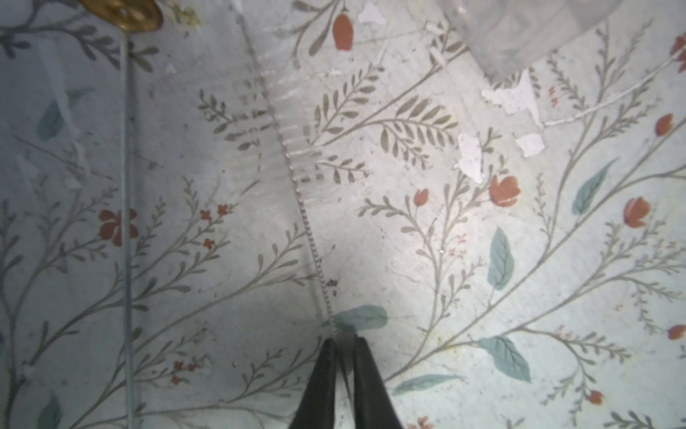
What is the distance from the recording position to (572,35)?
86mm

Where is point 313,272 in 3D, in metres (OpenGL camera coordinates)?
(-0.012, -0.021, -0.093)

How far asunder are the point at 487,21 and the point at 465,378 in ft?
0.426

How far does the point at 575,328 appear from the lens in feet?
0.337

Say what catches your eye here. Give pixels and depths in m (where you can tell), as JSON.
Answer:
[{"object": "thin grey rod", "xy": [126, 222], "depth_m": 0.087}, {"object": "thin clear rod", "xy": [293, 167]}]

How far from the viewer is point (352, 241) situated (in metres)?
0.092

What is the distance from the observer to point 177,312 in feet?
0.303

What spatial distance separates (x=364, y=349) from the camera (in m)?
0.086

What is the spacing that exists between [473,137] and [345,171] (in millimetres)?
49

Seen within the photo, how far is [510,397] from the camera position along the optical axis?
0.106 m

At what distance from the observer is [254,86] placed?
0.083 metres

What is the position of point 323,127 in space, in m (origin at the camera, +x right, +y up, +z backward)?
(-0.007, 0.029, -0.086)

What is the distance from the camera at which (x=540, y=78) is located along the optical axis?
0.088 metres

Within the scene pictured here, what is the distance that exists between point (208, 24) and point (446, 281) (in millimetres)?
122

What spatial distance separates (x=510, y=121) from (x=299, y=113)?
7.8cm
